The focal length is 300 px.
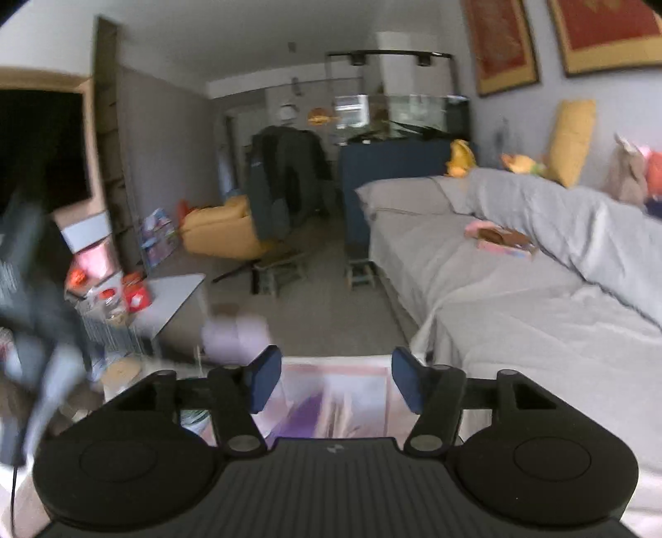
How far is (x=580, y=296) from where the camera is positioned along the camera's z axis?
26.74 inches

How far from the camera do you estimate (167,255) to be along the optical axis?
3.240m

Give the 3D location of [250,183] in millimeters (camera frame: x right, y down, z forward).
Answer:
(-507, -563, 1725)

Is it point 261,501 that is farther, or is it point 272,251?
point 272,251

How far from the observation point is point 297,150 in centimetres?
179.3

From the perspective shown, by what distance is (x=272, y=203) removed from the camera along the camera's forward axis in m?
1.748

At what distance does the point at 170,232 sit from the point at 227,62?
2922 millimetres

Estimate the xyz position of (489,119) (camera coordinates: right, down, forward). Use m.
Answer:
(1.003, -1.035, 1.642)

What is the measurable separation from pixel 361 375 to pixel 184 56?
476.2 centimetres

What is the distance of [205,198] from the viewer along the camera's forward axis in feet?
15.768

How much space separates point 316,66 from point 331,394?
222.63 inches

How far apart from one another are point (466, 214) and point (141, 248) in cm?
285.0

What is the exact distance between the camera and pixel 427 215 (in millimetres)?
1715

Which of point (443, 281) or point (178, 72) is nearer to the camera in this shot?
point (443, 281)

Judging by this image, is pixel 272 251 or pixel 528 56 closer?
pixel 528 56

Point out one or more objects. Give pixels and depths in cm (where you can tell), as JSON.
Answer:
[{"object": "pink box", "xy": [331, 402], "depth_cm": 38.5}, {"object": "grey sofa", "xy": [517, 298], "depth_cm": 77.5}, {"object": "lilac scrunchie", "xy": [236, 337]}]

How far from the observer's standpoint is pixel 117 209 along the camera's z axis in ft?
7.488

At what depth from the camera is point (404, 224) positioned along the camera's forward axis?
61.30 inches
